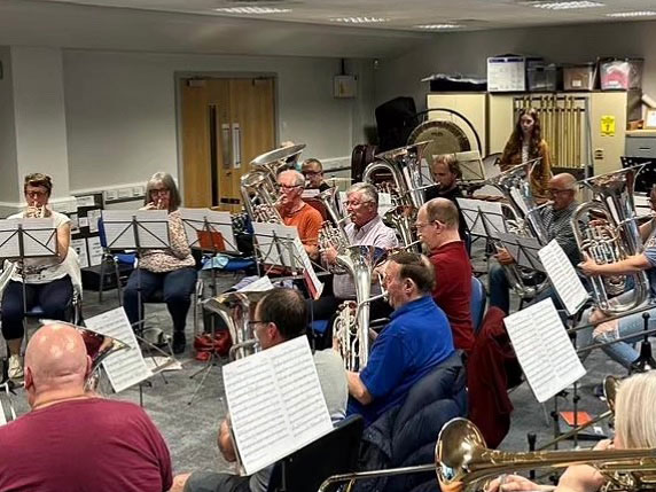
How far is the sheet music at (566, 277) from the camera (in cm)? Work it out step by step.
Endpoints: (546, 244), (581, 310)
True span ≈ 36.8 cm
Span in the image = sqrt((581 - 546)^2 + (310 - 244)^2) = 75 px
Focal length ≈ 930 px
Distance = focal length * true span / span in the image = 930 * 36.8 / 75 = 456.3 cm
